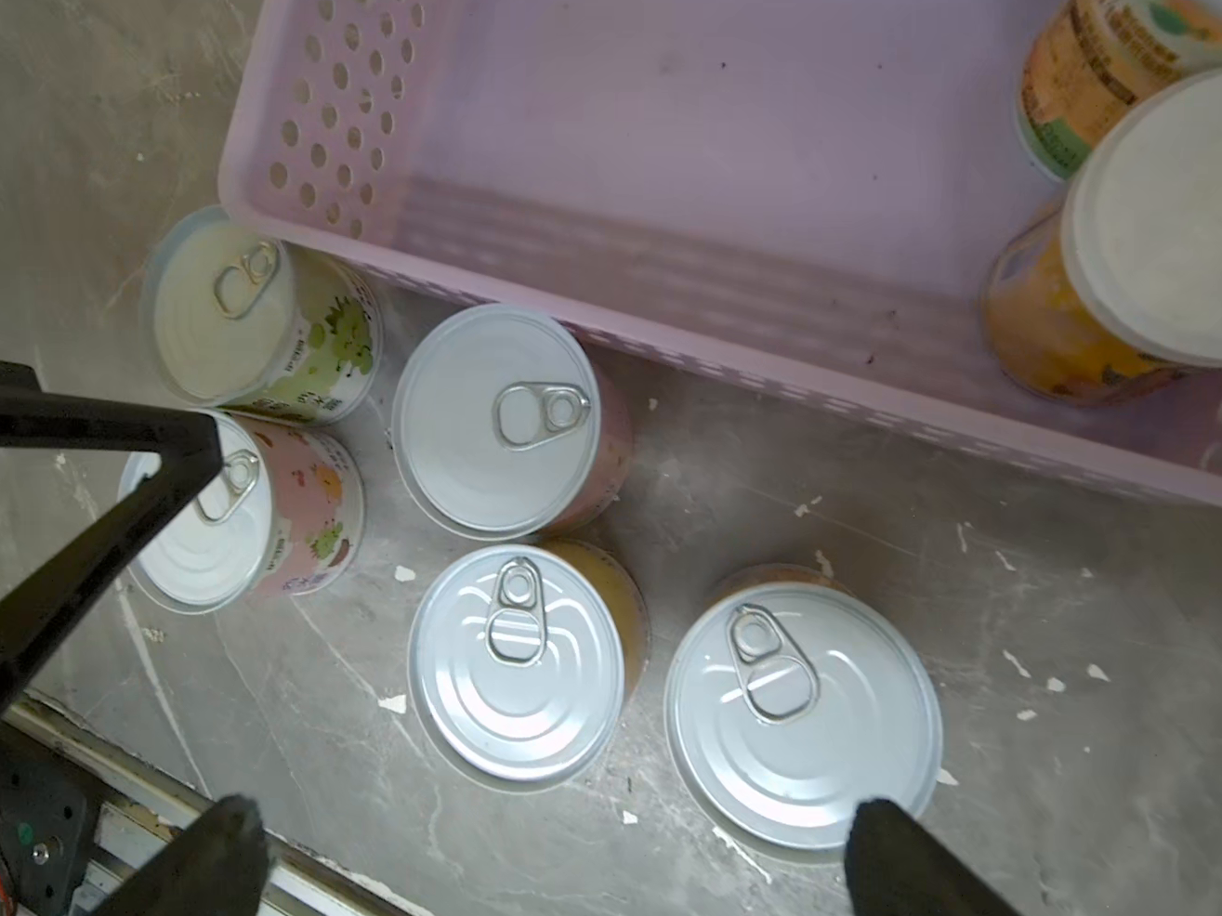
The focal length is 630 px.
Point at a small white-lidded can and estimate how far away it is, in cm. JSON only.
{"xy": [528, 647], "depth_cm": 20.6}
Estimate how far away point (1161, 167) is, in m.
0.152
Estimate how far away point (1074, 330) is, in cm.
17.1
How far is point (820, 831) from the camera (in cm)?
17.9
